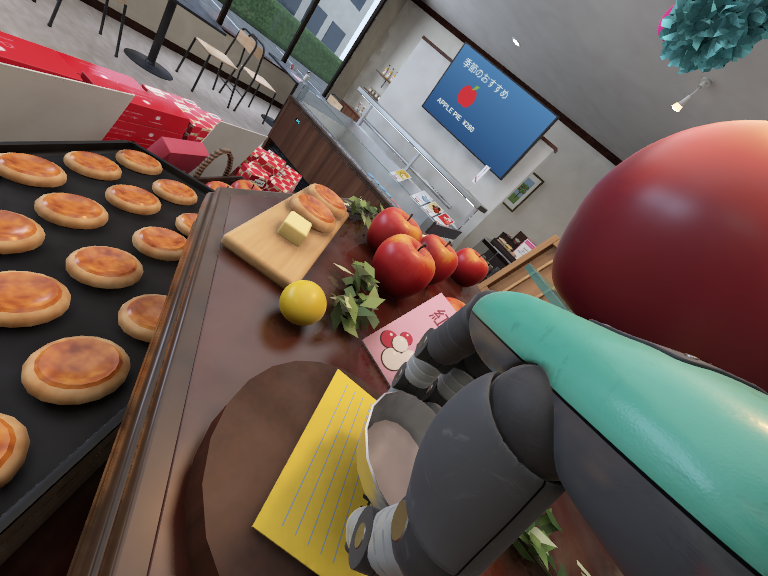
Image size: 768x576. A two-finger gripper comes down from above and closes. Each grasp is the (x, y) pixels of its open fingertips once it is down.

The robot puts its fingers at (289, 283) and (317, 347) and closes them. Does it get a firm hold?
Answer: Yes

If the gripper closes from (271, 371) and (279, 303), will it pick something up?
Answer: No

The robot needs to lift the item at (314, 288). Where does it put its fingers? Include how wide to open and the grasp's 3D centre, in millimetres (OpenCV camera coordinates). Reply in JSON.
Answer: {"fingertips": [[267, 291], [322, 334]], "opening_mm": 65, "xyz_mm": [-83, 24, 305]}

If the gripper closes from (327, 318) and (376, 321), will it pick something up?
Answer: Yes

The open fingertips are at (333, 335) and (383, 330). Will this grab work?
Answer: No

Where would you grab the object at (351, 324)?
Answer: [[330, 300], [370, 342]]

